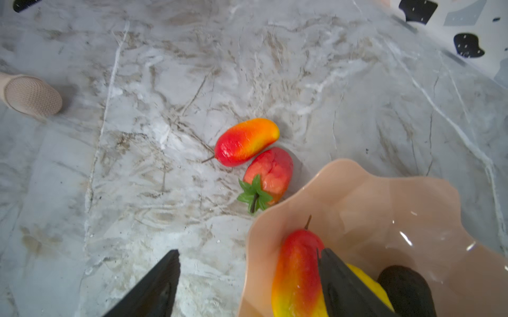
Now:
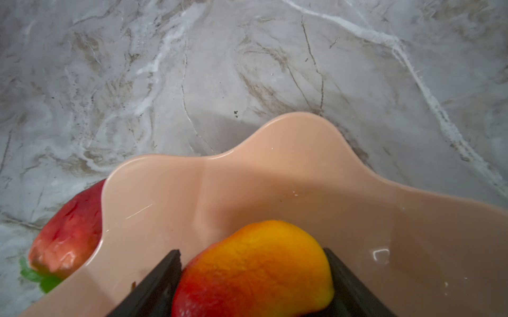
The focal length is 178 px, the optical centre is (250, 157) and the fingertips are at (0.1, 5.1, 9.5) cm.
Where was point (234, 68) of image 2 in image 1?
[375, 120]
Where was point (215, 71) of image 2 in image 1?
[361, 114]
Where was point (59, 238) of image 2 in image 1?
[273, 174]
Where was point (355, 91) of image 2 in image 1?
[451, 179]
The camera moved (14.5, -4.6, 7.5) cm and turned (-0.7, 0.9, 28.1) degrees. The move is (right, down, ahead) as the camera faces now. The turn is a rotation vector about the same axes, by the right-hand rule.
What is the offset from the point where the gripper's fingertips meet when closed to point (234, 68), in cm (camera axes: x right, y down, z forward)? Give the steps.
Same point in image 1: (375, 120)
Lens distortion: small
Corrected for the turn = (375, 120) rotated by (0.7, -0.9, -28.1) degrees = (339, 65)
Shift in x = 339 − 234 = 105 px
Pixels from centre = 339 − 250 = 89 px
Depth = (focal length × move right − pixels from centre × move ahead) / shift = (178 × 14.5 − 89 × 7.5) / 105 = (2581 − 667.5) / 105 = 1913.5 / 105 = 18.2 cm
Right of the camera ≈ -1.6 cm
Down from the camera ≈ -8.5 cm
From the fingertips = (right, down, depth) − fingertips = (-1.6, -8.5, 18.2) − (0.1, 5.1, 9.5) = (-1.7, -13.6, 8.7) cm
Between the fingers? no
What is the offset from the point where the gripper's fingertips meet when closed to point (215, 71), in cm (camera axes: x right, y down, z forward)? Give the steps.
Same point in image 1: (361, 114)
Lens distortion: small
Corrected for the turn = (361, 114) rotated by (0.7, -0.9, -28.1) degrees = (324, 66)
Shift in x = 324 − 215 = 109 px
Pixels from centre = 324 − 250 = 74 px
Depth = (focal length × move right − pixels from centre × move ahead) / shift = (178 × 14.5 − 74 × 7.5) / 109 = (2581 − 555) / 109 = 2026 / 109 = 18.6 cm
Right of the camera ≈ -3.7 cm
Down from the camera ≈ -8.4 cm
From the fingertips = (right, down, depth) − fingertips = (-3.7, -8.4, 18.6) − (0.1, 5.1, 9.5) = (-3.8, -13.5, 9.1) cm
Between the fingers? no
